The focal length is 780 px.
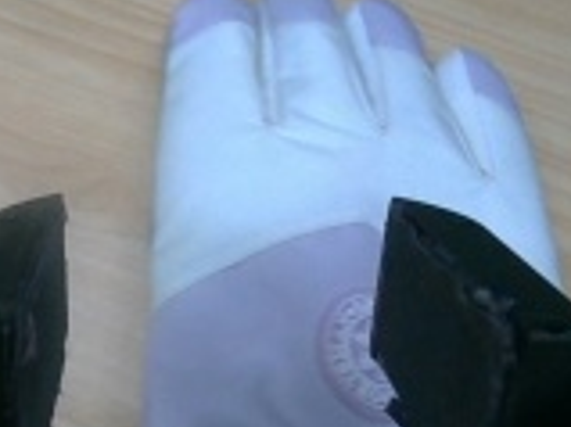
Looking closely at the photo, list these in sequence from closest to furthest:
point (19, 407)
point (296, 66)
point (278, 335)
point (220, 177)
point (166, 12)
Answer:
1. point (19, 407)
2. point (278, 335)
3. point (220, 177)
4. point (296, 66)
5. point (166, 12)

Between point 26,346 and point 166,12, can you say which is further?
point 166,12

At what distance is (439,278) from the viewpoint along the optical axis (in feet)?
0.287

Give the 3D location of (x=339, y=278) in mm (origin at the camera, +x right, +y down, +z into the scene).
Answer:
(12, 15, 191)

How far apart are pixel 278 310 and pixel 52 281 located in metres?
0.105

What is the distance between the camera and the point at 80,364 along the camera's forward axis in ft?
0.680

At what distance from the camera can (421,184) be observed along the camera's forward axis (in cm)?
21.1

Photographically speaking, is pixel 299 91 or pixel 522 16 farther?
pixel 522 16

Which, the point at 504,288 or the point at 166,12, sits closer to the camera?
the point at 504,288

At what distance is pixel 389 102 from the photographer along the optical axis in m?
0.227

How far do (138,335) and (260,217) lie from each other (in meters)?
0.050

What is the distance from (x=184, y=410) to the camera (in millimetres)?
173

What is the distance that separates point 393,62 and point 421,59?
0.51 inches

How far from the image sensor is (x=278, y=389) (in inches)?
6.91

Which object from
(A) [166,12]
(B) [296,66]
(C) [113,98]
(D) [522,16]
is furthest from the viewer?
(D) [522,16]

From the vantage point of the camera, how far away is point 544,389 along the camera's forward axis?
0.076 meters

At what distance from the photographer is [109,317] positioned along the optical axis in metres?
0.216

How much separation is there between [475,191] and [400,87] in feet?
0.125

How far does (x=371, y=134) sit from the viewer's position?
0.217 meters

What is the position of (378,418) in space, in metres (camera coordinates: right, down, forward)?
(0.019, 0.045, 0.175)

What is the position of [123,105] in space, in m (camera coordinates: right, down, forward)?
(-0.055, -0.036, 0.259)

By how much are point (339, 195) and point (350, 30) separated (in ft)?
0.233

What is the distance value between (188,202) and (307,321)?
0.046 metres
